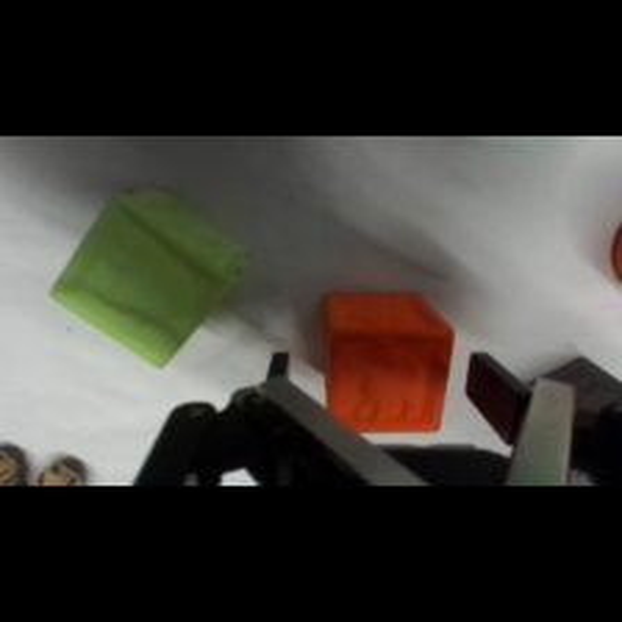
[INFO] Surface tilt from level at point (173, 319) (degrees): 4
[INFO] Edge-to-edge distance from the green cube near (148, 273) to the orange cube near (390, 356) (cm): 4
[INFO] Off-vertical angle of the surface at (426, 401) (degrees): 89
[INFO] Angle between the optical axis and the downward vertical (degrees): 20
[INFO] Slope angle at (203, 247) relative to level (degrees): 87
